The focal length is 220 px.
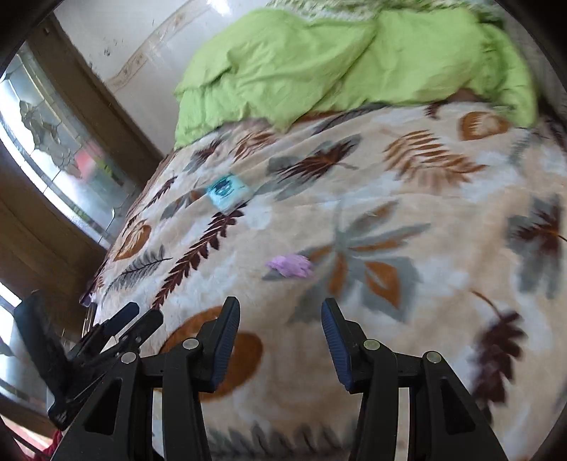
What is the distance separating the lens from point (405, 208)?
0.208 meters

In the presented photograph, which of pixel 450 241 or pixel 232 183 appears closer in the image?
pixel 450 241

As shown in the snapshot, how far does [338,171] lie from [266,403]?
289 mm

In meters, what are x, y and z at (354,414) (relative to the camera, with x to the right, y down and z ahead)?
(0.057, 0.128, 0.121)

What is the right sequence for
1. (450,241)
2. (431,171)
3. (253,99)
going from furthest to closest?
(253,99)
(431,171)
(450,241)

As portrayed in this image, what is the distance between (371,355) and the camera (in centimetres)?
6.8

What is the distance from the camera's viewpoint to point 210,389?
6.3 centimetres

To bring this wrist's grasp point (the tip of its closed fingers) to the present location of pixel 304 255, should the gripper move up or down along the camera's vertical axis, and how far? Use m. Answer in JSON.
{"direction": "up", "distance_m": 0.025}

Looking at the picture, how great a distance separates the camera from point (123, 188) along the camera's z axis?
0.836 meters

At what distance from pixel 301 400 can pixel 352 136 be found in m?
0.368

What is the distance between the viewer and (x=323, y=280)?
20.7 cm

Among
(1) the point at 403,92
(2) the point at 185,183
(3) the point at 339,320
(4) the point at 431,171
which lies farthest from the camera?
(2) the point at 185,183

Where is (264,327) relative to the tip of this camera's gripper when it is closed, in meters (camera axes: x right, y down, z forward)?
(-0.016, 0.043, 0.072)

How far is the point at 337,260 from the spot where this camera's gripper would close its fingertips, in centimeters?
10.3

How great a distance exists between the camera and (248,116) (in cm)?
46.6

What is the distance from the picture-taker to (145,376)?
0.059 meters

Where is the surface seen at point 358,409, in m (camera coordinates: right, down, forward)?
(0.060, 0.125, 0.122)

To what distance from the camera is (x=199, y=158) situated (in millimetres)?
531

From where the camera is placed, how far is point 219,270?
0.270 m

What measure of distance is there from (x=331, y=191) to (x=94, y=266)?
100.8cm

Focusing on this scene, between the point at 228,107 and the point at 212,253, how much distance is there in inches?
15.33

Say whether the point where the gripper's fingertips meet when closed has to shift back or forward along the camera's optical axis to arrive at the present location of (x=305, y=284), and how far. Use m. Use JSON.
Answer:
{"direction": "forward", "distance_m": 0.083}

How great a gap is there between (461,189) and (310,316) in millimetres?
228

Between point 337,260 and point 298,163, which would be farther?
point 298,163

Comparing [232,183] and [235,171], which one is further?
[235,171]

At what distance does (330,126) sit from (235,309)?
1.263ft

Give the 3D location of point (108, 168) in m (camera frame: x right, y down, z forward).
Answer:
(-0.812, -0.363, 0.746)
